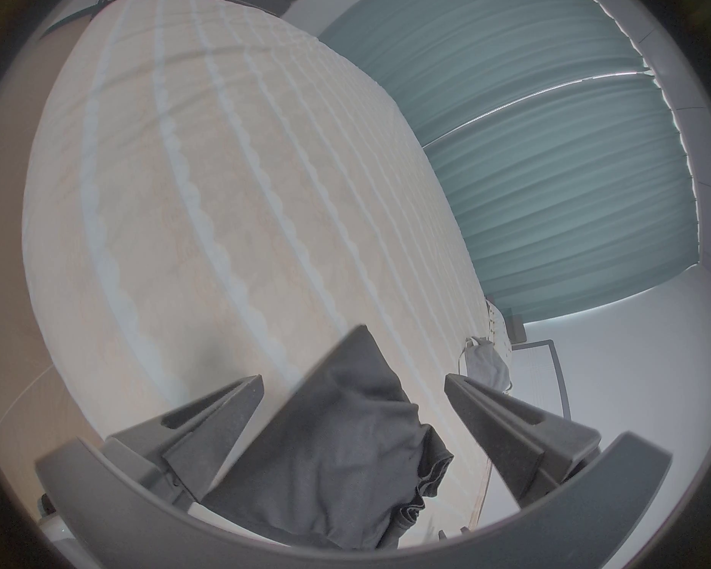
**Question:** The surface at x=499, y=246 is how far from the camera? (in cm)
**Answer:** ~135.3 cm

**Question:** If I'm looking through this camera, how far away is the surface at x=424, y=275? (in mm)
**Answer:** ~430 mm

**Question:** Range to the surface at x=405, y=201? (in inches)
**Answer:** ~18.1 in

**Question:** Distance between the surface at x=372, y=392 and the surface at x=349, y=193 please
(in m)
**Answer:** ~0.267 m

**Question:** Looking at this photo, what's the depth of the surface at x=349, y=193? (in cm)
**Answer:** ~28.3 cm

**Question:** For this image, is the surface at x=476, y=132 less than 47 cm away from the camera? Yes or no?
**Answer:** no

